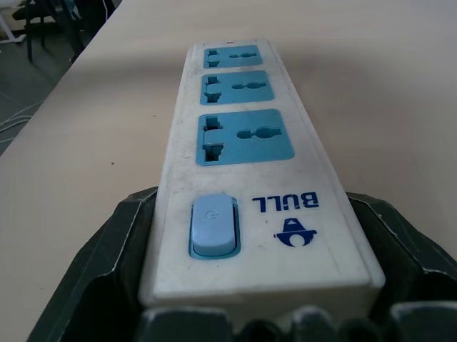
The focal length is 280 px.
The real width of the blue switch is roughly 0.4 inches.
The distance from the camera to the blue switch is 2.7 inches.
